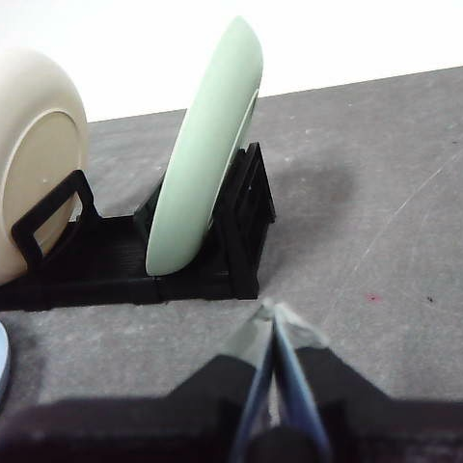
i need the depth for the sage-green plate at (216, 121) Looks like 0.245 m.
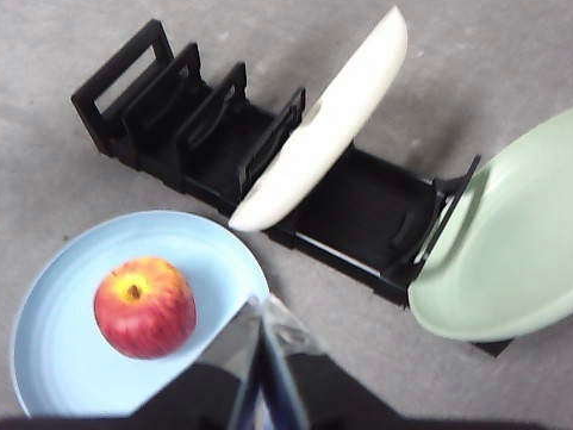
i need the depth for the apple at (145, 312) Looks like 0.366 m.
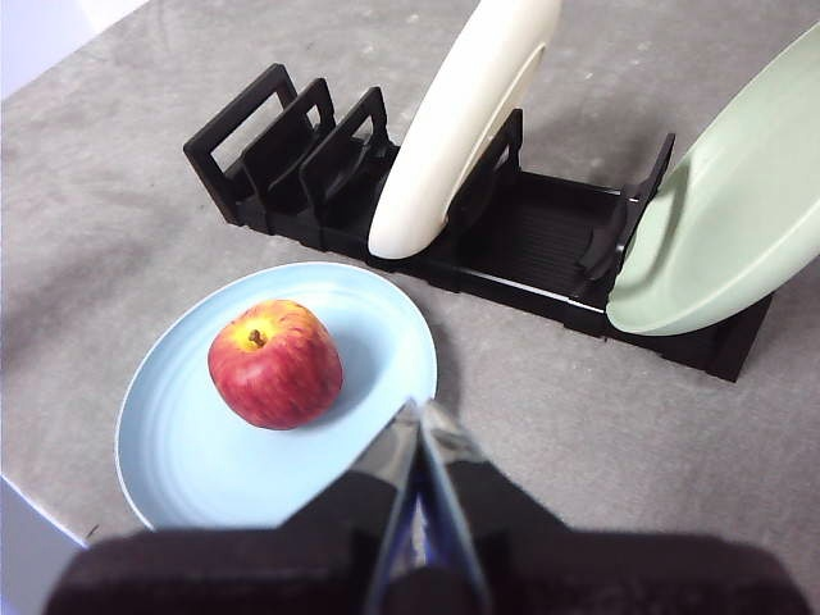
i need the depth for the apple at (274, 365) Looks like 0.307 m.
